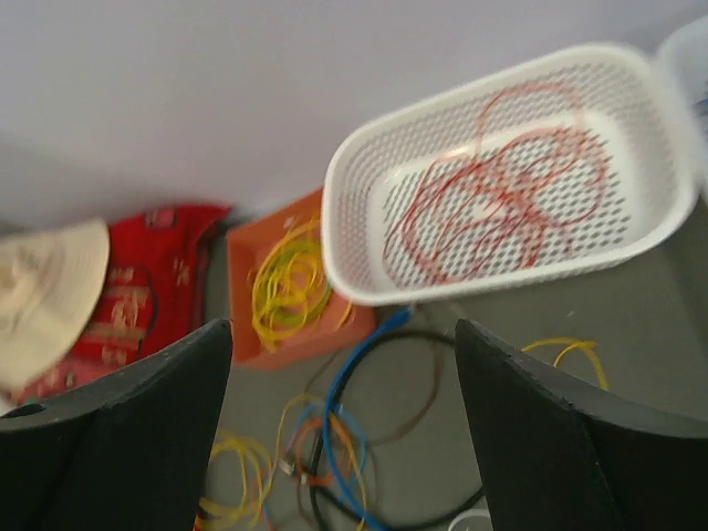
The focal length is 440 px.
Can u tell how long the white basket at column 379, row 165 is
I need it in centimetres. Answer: My estimate is 36 centimetres.
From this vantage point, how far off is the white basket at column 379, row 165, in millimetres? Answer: That's 582 millimetres.
